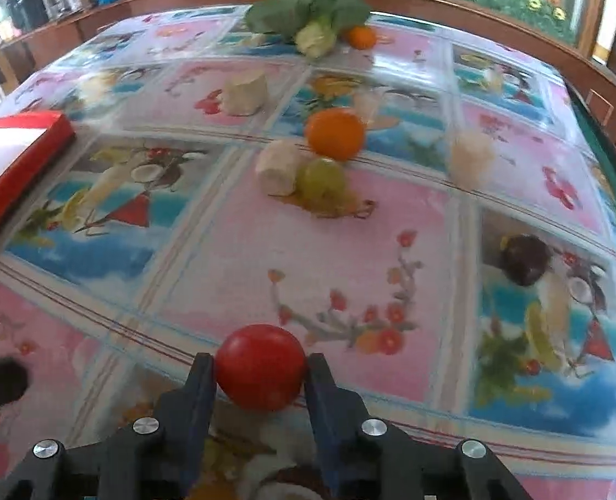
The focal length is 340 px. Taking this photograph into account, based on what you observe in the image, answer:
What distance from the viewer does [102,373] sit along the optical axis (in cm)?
12.2

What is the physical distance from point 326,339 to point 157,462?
0.090m

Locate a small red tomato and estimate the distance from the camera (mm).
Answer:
(261, 375), 102 mm

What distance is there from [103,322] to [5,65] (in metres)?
2.268

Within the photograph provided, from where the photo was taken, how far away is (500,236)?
178 mm

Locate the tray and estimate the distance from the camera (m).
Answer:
(0, 188), 0.160 m

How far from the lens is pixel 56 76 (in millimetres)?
345

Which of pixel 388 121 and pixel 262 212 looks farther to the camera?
pixel 388 121

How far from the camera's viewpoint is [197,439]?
2.88 inches

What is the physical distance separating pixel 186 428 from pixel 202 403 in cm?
1.3

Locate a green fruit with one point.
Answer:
(319, 177)

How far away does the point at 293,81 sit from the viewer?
279 mm

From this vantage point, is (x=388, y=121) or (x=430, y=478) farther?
(x=388, y=121)

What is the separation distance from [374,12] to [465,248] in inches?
15.72

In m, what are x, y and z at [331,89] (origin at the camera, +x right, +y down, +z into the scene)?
(0.024, -0.138, 0.269)

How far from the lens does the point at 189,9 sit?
44.3 cm

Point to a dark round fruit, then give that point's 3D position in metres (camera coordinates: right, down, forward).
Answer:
(524, 252), at (0.113, -0.001, 0.150)

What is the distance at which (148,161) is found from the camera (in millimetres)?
207

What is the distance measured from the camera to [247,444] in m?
0.111

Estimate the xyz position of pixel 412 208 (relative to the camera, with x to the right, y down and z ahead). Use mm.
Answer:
(60, -24, 186)

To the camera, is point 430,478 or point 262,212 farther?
point 262,212
